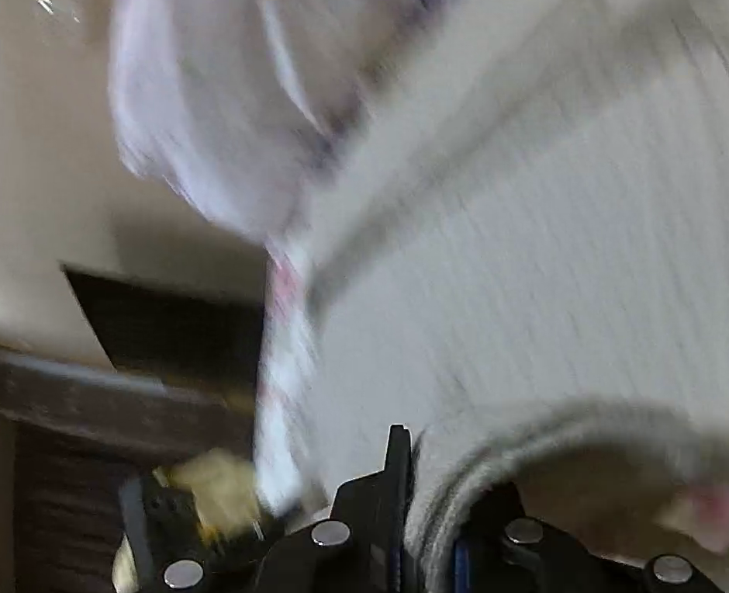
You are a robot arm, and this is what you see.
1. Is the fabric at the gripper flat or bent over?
Bent over
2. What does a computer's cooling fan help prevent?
Overheating
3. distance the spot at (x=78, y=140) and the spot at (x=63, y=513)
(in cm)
329 centimetres
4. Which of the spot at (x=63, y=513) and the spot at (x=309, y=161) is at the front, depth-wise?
the spot at (x=309, y=161)
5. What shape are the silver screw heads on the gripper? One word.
Round
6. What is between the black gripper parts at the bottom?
Pale grey fabric
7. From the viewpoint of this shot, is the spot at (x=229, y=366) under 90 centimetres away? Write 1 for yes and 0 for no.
0
